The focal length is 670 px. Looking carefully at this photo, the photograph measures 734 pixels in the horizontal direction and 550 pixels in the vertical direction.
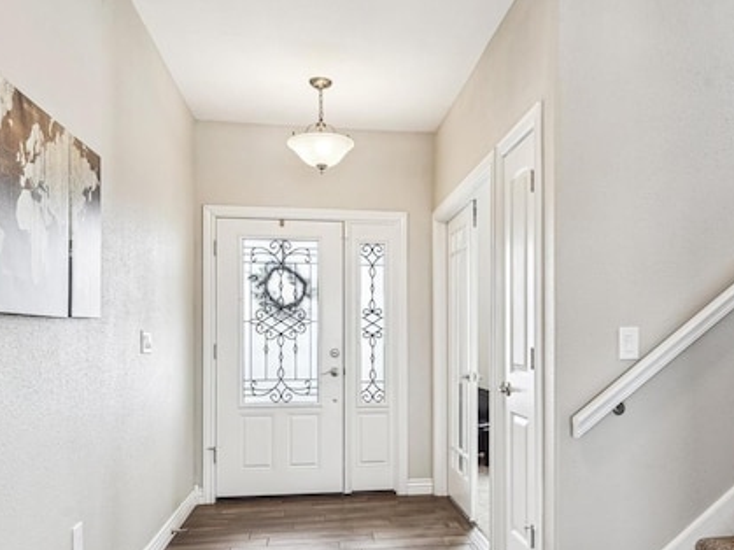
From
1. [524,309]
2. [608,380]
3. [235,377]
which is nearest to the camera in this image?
[608,380]

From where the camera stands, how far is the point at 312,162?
4.26 meters

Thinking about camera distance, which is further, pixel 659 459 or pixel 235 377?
pixel 235 377

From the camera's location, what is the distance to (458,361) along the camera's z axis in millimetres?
4549

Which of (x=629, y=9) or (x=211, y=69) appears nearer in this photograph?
(x=629, y=9)

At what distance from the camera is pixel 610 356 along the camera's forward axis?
2.46 meters

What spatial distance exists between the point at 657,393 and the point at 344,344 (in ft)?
9.38

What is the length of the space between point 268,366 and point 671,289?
3.17 meters

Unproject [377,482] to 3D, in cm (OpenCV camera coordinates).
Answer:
(8, 157, 496)

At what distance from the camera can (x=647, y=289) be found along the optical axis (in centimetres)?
248

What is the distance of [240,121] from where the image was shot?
5045 mm

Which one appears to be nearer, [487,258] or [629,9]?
[629,9]

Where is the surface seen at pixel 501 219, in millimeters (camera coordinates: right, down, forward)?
(672, -273, 3286)

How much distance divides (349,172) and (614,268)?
2.91m

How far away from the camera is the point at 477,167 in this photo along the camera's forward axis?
12.3 ft

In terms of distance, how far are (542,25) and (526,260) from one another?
0.96 m

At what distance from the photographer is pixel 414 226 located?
16.7 feet

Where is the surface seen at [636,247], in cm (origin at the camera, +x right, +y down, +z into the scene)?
(103, -10, 249)

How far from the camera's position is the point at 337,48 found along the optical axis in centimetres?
377

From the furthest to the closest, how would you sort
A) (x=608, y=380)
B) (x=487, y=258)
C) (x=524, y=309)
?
(x=487, y=258) > (x=524, y=309) > (x=608, y=380)

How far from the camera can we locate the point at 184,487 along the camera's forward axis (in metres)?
4.45

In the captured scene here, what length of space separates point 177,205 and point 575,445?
302cm

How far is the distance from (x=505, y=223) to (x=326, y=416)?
2366mm
